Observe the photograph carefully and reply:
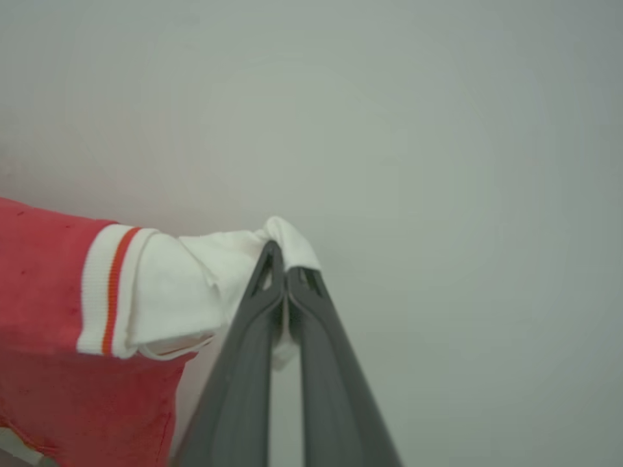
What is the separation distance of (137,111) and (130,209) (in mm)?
76

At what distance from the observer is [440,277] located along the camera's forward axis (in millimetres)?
249

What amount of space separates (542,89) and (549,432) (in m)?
0.311

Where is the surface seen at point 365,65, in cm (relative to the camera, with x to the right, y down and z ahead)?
(3.3, -10.4, 19.8)

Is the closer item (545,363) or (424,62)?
(424,62)

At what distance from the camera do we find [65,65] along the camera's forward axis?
20.2cm

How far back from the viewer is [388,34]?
19.4cm

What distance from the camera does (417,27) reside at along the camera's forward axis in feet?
0.636

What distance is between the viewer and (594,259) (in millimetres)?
239

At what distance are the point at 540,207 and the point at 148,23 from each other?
0.942 feet

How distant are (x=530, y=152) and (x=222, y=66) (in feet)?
0.677

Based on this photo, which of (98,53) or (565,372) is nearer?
(98,53)

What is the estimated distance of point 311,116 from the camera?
0.208m

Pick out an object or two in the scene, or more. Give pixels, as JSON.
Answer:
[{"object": "garment", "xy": [16, 272]}]

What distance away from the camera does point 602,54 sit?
0.659 feet

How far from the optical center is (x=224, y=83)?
203 mm

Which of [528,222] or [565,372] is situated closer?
[528,222]

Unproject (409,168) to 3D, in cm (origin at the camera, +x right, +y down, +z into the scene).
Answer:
(6.5, -4.4, 21.9)
